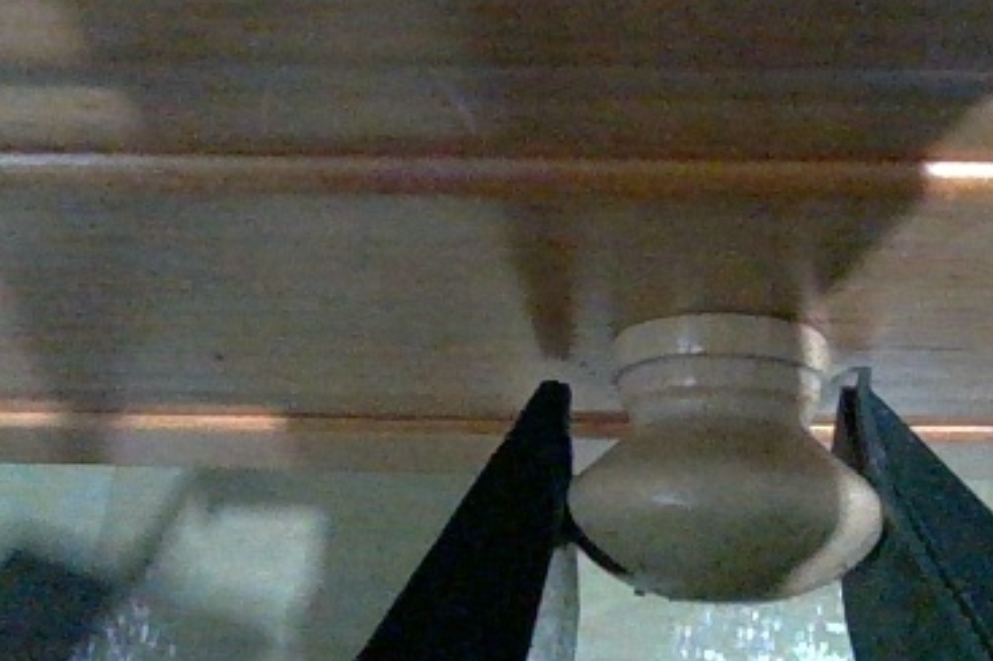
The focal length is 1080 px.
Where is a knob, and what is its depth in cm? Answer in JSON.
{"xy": [719, 497], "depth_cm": 7.7}
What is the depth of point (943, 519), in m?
0.079
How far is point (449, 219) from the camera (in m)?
0.073
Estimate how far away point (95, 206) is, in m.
0.072
